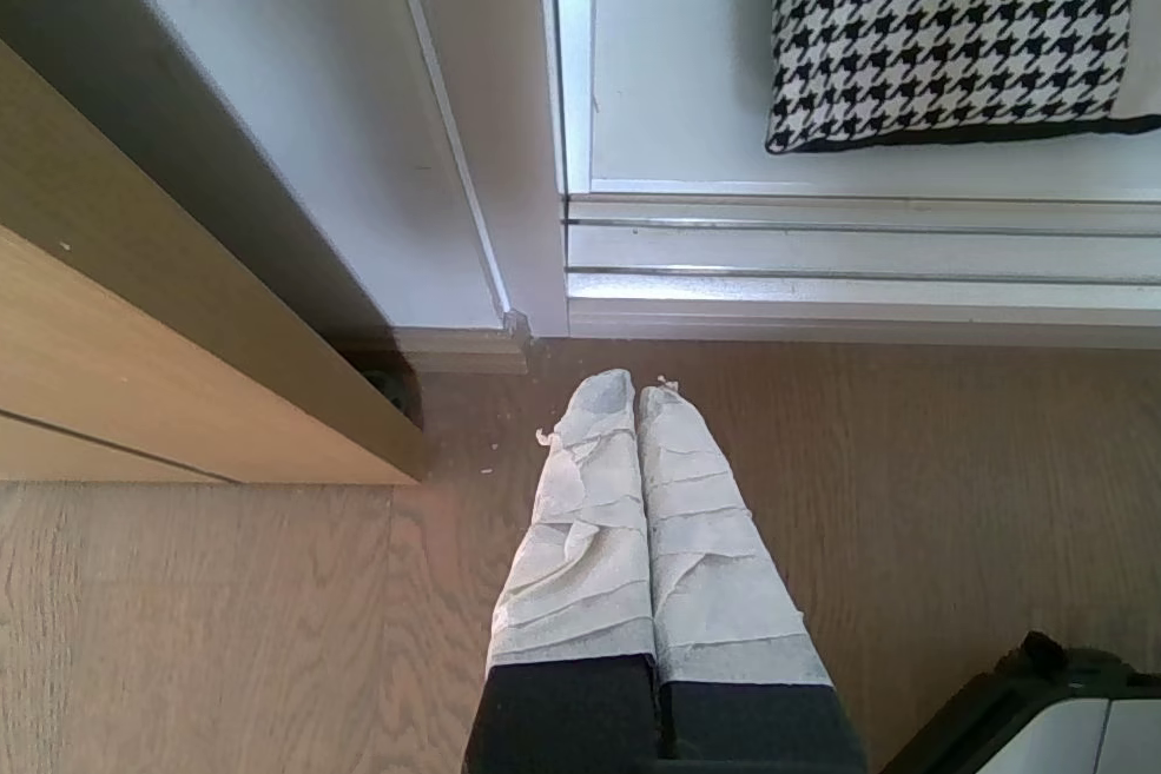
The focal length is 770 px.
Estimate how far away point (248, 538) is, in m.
0.669
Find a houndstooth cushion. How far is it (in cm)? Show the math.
Pixel: (902, 68)
Opposite edges: (776, 76), (1121, 76)
Span in pixels = 1121 − 776 = 345 px
Real span ≈ 23.9 cm
Distance from the camera = focal length × real span / span in pixels = 770 × 23.9 / 345 = 53.3 cm
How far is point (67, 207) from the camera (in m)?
0.215
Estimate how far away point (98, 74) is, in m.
0.313
